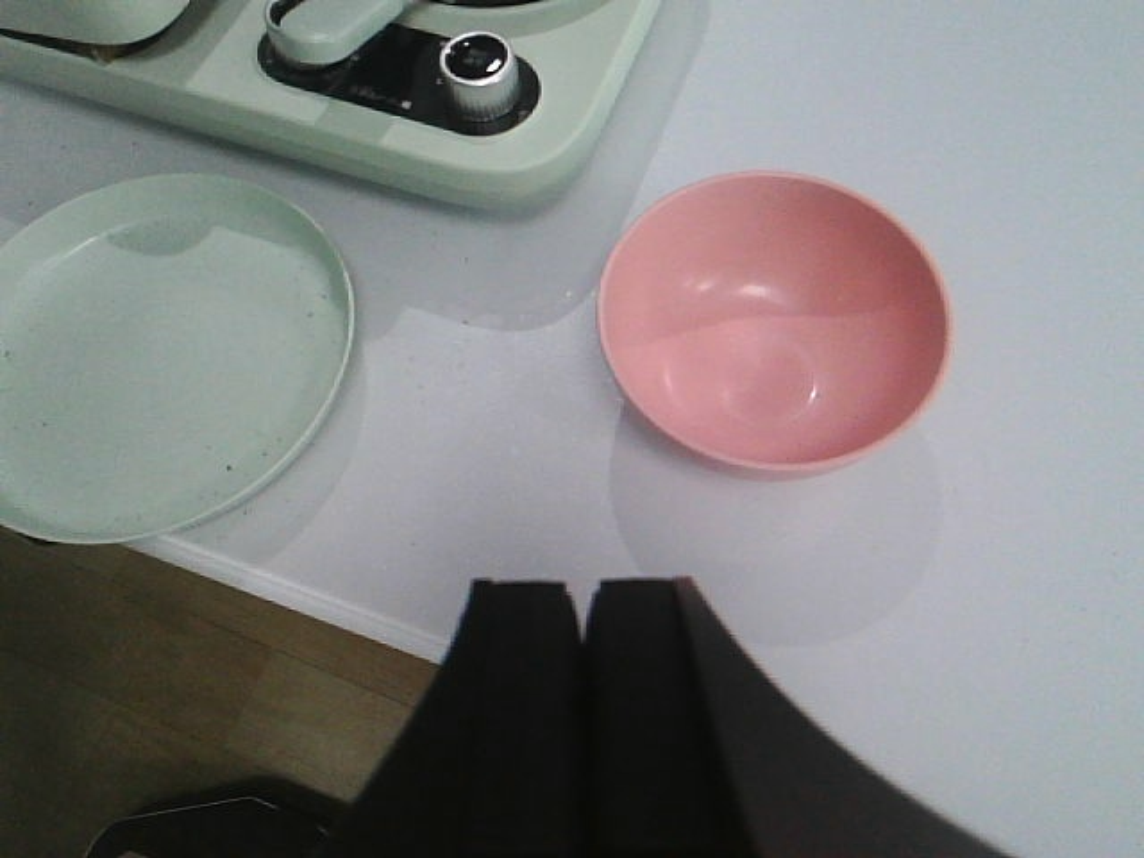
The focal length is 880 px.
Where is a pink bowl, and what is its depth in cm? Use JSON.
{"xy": [776, 313], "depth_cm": 39.2}
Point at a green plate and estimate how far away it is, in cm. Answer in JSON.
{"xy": [176, 308], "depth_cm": 41.6}
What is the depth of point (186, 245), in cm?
43.1
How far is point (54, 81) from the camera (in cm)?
44.2
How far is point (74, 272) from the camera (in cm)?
42.7
